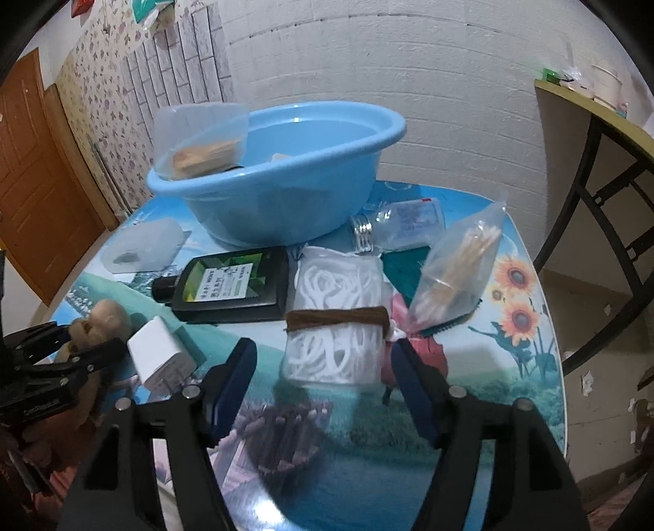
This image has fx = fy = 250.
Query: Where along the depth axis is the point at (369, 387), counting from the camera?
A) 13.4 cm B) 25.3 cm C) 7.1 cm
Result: A
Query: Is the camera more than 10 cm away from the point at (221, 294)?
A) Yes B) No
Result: A
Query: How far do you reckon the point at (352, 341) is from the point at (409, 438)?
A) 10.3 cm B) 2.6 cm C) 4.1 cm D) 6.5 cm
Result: D
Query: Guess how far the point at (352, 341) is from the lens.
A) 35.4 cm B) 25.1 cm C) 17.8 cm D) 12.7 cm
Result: D
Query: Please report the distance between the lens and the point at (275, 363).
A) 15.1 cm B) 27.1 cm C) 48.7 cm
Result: A
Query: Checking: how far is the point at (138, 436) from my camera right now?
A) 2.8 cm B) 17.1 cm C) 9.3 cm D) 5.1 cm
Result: D
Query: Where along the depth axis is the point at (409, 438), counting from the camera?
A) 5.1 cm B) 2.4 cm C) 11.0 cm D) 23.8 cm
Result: C
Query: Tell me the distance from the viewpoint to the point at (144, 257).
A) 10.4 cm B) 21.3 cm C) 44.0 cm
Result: B
